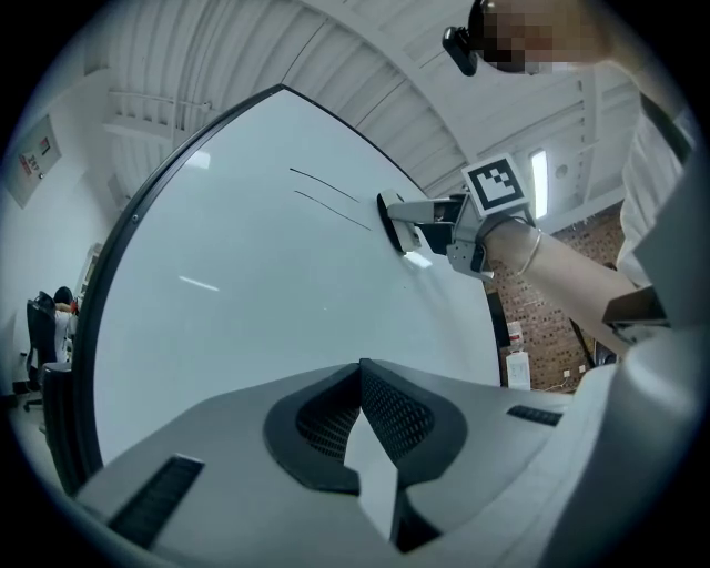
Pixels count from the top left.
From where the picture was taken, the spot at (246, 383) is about 8.6 cm away.
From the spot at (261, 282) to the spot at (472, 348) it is 48.9 cm.
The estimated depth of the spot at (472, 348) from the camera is 37.3 cm.
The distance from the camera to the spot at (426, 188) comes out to 148.6 cm.
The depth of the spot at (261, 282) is 11.3 cm.
